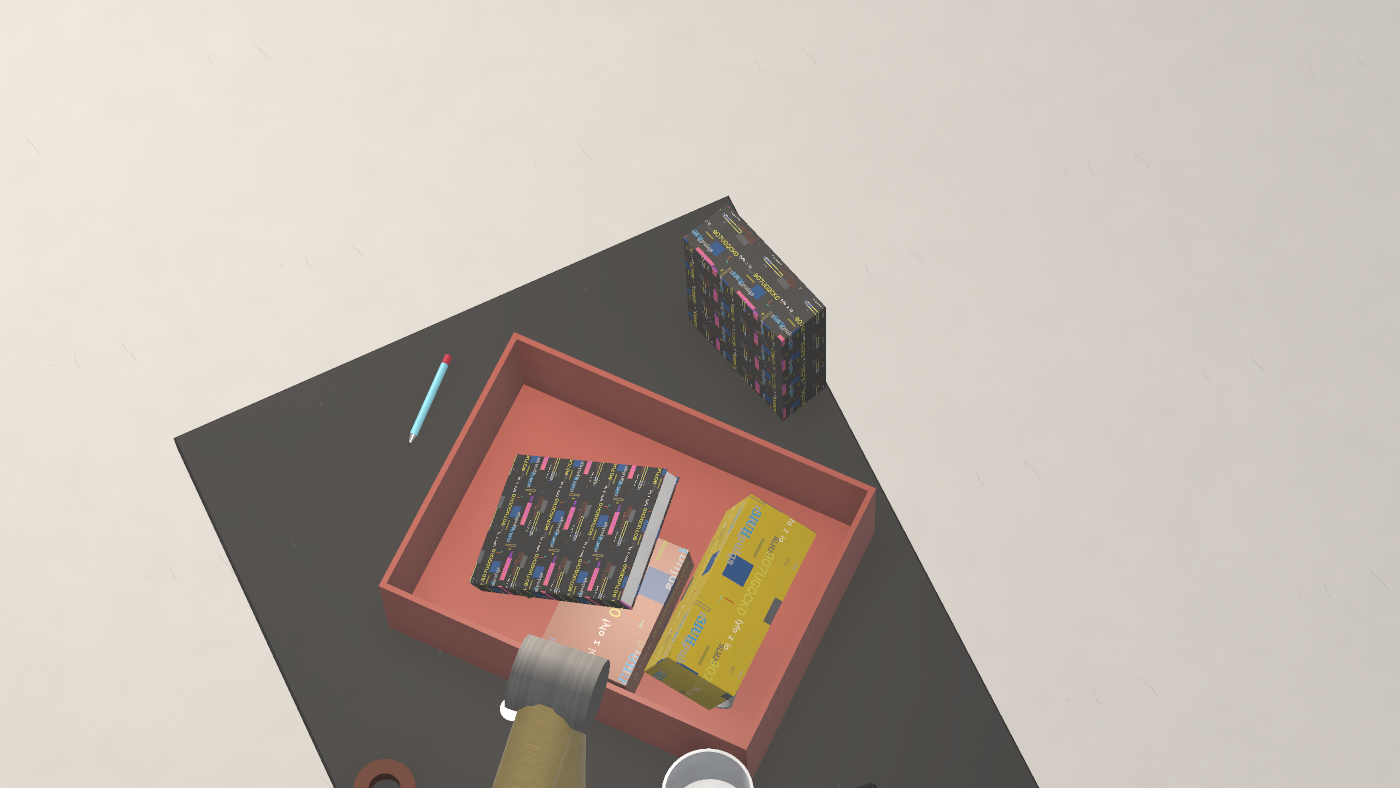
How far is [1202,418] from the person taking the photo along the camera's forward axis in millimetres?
5755

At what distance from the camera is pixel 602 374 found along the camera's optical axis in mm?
4656

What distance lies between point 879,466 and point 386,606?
1.243m

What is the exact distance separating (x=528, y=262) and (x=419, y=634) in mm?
1269

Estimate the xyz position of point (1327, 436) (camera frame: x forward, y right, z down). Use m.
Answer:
(5.742, 0.775, 0.052)

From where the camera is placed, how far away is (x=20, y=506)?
574.8cm

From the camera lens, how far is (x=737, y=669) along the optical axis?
4.513 metres

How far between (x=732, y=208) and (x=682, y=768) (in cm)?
55.9

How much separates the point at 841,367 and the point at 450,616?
1.327 meters

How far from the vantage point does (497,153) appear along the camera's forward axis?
5919 mm

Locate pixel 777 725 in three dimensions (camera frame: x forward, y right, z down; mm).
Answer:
(4626, 77, 330)

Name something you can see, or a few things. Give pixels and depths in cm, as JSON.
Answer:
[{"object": "pen", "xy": [429, 397], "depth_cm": 477.2}, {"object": "box", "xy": [755, 311], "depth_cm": 458.5}]

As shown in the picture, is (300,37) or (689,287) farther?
(300,37)

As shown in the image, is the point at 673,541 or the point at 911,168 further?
the point at 911,168

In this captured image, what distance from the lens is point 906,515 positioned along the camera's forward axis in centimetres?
571.5

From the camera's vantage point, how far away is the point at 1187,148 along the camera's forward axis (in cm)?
589.8

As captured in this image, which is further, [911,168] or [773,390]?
[911,168]

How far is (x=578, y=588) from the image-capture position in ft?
14.940
